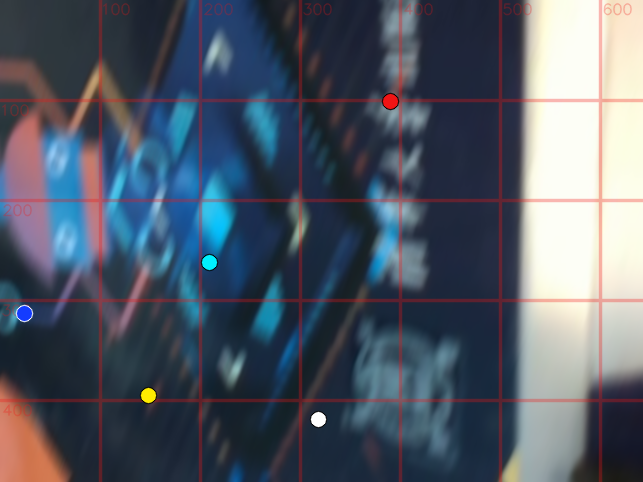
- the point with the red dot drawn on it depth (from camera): 111 millimeters
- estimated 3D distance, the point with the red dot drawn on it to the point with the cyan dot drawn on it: 34 millimeters
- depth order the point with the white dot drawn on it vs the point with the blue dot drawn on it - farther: The point with the blue dot drawn on it
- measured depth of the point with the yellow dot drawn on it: 140 millimeters
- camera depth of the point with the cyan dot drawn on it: 129 millimeters
